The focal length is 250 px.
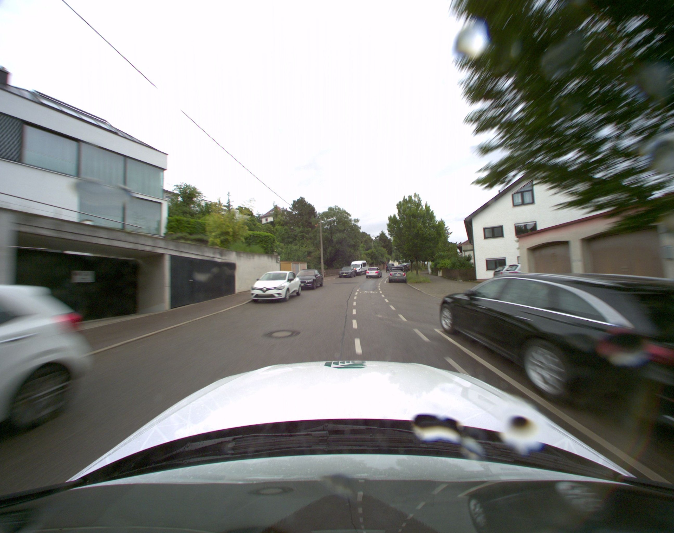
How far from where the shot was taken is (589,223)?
923 cm

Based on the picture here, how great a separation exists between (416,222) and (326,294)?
14474 mm

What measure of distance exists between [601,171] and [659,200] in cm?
149

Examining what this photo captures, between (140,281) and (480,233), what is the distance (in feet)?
77.7

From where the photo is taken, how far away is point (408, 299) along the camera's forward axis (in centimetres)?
1269

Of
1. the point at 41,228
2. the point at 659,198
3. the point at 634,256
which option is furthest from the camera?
the point at 634,256

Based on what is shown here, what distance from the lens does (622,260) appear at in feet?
27.5

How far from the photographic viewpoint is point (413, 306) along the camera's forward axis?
1008 centimetres

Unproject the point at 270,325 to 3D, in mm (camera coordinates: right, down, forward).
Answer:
(-2008, 1694, 7139)

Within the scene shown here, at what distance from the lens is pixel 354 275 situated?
38379 mm

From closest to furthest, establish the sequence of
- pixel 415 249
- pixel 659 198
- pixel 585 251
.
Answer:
pixel 659 198 → pixel 585 251 → pixel 415 249

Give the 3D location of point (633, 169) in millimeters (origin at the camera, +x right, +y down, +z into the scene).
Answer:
(4478, -1445, 3869)

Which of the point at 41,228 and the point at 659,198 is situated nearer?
the point at 659,198

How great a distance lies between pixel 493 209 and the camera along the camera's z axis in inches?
842

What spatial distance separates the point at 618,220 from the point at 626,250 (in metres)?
6.51

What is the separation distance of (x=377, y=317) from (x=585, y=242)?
8.64 meters

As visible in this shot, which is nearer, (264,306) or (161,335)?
(161,335)

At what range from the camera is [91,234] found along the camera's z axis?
24.0ft

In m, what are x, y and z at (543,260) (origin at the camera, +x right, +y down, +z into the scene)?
(9.43, -0.21, 11.79)

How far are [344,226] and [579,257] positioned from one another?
141 ft

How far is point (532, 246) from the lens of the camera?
12.1m

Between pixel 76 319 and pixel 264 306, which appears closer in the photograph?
pixel 76 319

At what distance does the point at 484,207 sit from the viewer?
70.3ft
